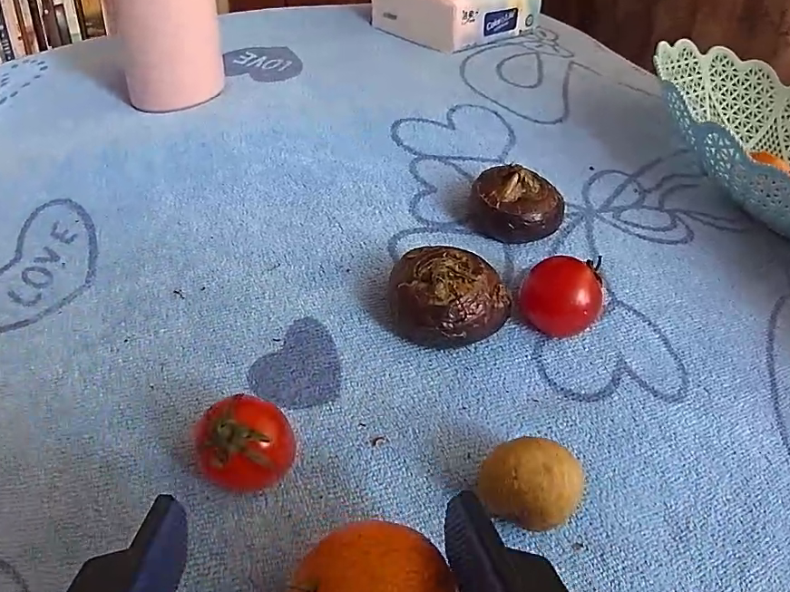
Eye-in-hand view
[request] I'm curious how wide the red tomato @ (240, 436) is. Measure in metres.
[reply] 0.025 m.
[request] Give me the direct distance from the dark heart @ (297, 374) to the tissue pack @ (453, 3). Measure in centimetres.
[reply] 33.6 cm.
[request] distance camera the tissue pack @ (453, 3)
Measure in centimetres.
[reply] 34.5 cm.
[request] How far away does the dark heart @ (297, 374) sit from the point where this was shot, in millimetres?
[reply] 180 mm.
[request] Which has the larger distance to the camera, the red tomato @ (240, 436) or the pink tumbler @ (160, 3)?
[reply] The pink tumbler.
